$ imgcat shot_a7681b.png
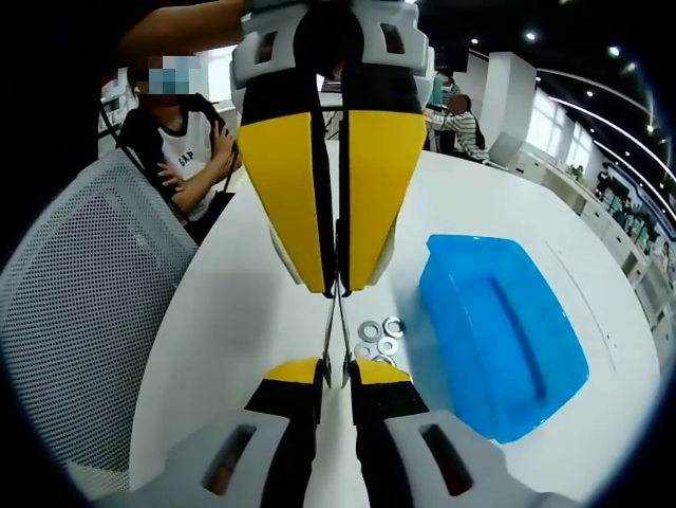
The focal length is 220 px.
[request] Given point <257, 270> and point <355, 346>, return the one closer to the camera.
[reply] Point <355, 346>
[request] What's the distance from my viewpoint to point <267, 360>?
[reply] 5.7 inches
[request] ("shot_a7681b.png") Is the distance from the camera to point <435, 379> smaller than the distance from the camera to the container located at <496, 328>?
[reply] Yes
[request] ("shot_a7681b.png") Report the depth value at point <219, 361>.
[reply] 5.4 inches
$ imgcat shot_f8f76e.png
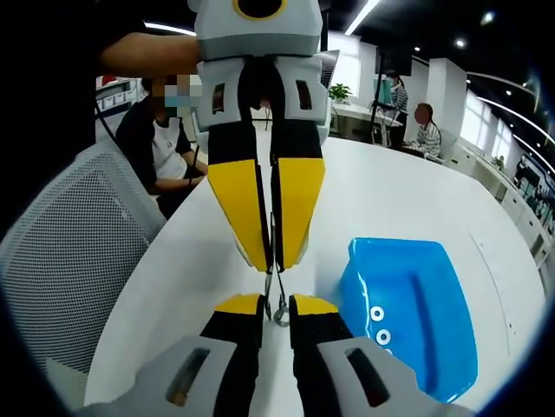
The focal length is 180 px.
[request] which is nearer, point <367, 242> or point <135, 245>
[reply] Point <367, 242>
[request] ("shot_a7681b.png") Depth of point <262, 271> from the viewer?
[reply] 8.2 inches
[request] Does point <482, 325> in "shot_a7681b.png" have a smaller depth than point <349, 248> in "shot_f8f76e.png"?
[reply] No
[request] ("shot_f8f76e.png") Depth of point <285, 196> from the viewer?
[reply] 2.9 inches
